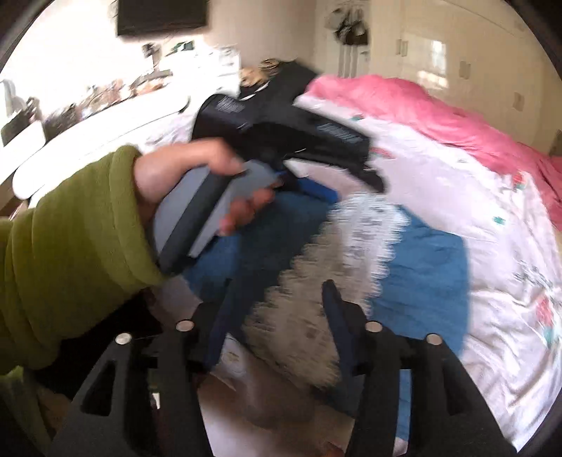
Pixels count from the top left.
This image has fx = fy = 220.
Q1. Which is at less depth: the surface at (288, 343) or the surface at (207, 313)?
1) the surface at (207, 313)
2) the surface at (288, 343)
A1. 1

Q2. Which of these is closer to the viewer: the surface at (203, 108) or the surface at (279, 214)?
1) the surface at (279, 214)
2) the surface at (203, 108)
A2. 2

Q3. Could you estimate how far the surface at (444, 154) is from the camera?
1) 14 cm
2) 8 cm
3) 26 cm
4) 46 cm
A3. 4

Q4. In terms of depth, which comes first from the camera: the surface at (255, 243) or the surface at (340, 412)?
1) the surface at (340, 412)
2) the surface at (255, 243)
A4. 1

